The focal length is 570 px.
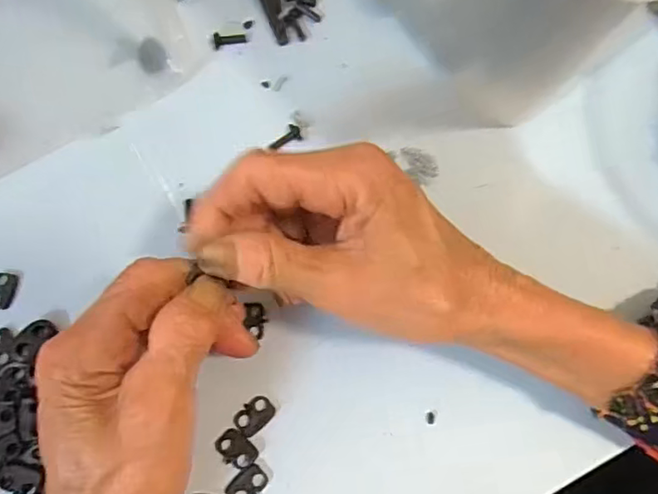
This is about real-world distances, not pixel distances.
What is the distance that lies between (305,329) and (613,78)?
0.213 m

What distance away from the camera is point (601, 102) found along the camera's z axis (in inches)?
12.01

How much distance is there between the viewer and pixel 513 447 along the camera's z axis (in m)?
0.259

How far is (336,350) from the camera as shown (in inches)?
10.57

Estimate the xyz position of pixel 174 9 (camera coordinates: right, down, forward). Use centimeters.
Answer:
(-9.0, -13.8, 33.1)

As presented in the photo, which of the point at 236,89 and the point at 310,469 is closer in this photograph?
the point at 310,469

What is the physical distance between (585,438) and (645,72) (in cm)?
19.7

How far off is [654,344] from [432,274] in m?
0.092

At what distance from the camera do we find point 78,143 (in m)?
0.306

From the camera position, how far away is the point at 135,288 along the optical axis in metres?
0.216

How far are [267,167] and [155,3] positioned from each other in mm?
178

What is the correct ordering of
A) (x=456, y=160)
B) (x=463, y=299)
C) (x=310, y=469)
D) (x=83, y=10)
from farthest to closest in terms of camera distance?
(x=83, y=10) → (x=456, y=160) → (x=310, y=469) → (x=463, y=299)

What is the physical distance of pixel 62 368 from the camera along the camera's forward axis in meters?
0.202

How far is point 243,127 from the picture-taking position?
0.309m

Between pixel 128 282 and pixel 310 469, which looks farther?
pixel 310 469

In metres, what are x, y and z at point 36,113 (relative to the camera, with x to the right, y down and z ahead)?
(-0.157, -0.072, 0.306)

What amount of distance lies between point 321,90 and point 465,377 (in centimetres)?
17.0

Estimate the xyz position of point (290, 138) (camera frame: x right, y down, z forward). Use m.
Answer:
(-0.021, -0.058, 0.304)

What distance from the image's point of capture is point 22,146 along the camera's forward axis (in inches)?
11.87

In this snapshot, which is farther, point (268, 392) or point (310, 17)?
point (310, 17)

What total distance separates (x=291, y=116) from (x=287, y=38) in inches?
1.96

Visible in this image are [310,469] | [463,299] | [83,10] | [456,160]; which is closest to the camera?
[463,299]

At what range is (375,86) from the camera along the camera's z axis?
314 mm
